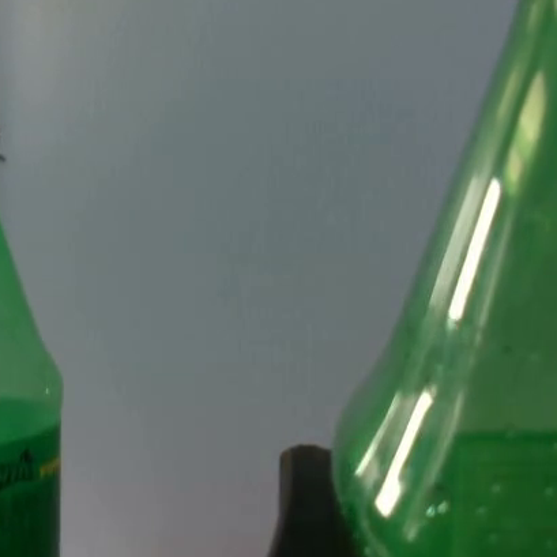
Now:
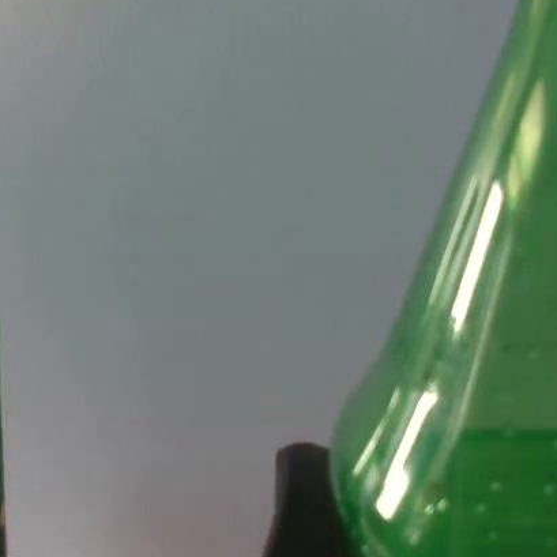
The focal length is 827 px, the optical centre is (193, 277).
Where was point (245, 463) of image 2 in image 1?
hidden
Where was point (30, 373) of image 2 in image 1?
[76, 428]
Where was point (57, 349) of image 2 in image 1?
[104, 405]
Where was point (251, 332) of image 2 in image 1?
[296, 398]
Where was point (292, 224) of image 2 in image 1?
[339, 293]
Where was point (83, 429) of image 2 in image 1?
[126, 486]
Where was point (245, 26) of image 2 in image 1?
[298, 103]
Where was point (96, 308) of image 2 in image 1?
[143, 367]
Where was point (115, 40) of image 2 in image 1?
[172, 111]
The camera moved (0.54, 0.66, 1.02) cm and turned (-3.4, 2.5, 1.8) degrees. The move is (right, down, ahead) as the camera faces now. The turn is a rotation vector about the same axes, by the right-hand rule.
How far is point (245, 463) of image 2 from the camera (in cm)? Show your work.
Match in image 1: hidden, so can't triangulate
Estimated depth ≈ 36.1 cm
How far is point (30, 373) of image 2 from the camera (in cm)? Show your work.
Match in image 1: (76, 428)
Lens distortion: small
With the camera's turn undone = (76, 428) rotated by (3.4, -2.5, -1.8) degrees = (44, 383)
Parallax in x = 44 - 30 = 14 px
Pixels from centre = 44 - 193 = -149 px
Depth = (focal length × move right - pixels from centre × move ahead) / parallax = (827 × 0.54 - (-149) × 1.02) / 14 = (446.58 - (-151.98)) / 14 = 598.56 / 14 = 42.8 cm
